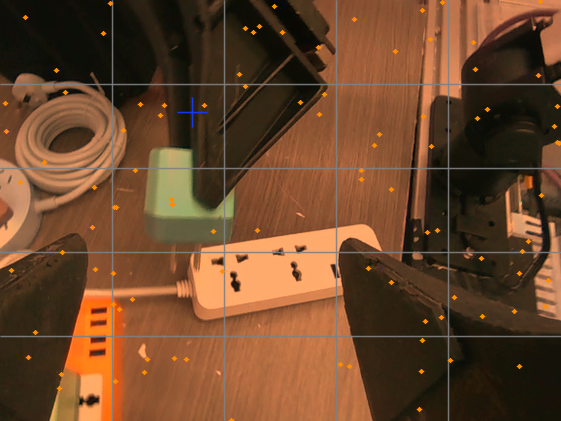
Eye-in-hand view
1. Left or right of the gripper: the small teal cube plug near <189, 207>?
left
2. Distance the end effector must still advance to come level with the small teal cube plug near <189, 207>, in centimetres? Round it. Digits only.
4
